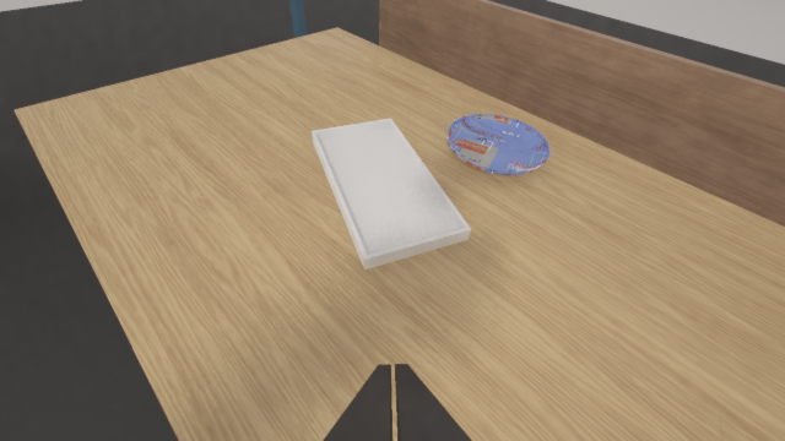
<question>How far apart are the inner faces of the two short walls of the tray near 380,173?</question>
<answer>approximately 24.9 centimeters</answer>
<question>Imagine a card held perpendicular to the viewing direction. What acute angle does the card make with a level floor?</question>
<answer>approximately 43°</answer>
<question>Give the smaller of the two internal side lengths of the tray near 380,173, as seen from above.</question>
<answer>approximately 12.2 centimeters</answer>
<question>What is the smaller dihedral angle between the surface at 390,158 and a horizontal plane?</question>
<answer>approximately 0°</answer>
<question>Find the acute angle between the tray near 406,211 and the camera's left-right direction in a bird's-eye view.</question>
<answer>approximately 68°</answer>
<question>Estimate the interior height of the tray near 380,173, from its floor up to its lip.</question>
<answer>approximately 1.4 centimeters</answer>
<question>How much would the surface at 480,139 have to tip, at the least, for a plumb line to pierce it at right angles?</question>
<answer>approximately 0°</answer>
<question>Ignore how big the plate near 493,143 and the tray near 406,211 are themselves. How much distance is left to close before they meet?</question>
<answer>approximately 5.6 centimeters</answer>
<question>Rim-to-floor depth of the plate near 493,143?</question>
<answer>approximately 1.6 centimeters</answer>
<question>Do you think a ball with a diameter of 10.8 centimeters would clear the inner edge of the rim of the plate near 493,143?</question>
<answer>yes</answer>
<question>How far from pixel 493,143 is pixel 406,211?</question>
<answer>approximately 21.8 centimeters</answer>
